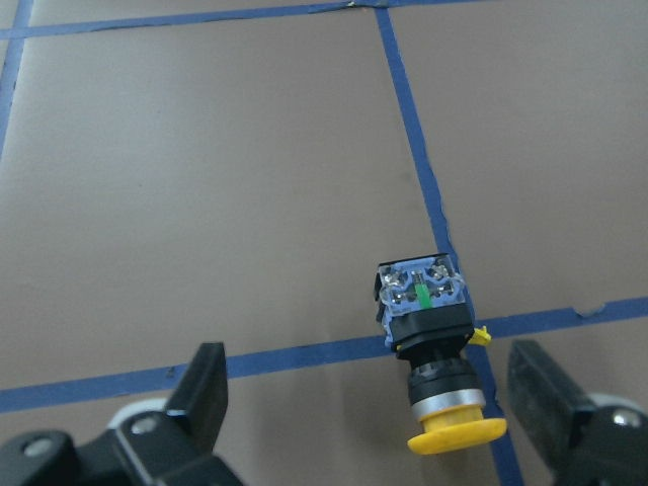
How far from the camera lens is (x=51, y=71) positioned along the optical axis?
0.29 meters

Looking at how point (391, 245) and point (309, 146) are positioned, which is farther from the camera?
point (309, 146)

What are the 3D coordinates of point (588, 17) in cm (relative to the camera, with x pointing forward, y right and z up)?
(32.8, 17.9, 15.6)

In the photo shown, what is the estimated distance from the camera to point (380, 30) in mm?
316

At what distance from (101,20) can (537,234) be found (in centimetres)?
30.5

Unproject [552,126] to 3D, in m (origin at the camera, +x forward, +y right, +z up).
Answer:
(0.282, 0.131, 0.069)

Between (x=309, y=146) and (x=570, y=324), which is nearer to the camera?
(x=570, y=324)

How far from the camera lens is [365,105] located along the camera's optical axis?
285 mm

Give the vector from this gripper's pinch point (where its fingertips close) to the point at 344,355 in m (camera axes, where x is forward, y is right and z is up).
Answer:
(0.057, -0.006, -0.014)

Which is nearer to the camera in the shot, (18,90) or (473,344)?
(473,344)

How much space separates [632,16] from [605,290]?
0.719 ft

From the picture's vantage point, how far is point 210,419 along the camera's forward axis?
127mm

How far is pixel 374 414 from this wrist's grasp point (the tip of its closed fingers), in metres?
0.06

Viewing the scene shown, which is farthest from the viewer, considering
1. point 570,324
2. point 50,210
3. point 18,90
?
point 18,90

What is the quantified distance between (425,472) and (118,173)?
0.21 m

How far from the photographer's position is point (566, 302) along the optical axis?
0.23m

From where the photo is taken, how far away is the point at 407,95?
290mm

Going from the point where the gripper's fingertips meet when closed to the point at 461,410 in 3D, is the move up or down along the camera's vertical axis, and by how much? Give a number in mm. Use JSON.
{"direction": "down", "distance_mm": 26}

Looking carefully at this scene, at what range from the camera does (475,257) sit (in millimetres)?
241

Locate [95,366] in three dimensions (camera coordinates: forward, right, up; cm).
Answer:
(21.1, -10.5, -5.6)

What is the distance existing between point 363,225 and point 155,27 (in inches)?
7.82

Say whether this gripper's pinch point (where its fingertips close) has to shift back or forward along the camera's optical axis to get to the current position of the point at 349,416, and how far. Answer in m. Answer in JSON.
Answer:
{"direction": "forward", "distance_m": 0.045}

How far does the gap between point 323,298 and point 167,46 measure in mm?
199

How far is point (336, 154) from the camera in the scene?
0.27 m

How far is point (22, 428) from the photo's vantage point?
19.8 cm

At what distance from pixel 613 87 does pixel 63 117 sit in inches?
13.23

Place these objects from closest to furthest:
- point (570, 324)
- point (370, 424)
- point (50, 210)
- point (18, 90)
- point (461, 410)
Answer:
point (461, 410)
point (370, 424)
point (570, 324)
point (50, 210)
point (18, 90)
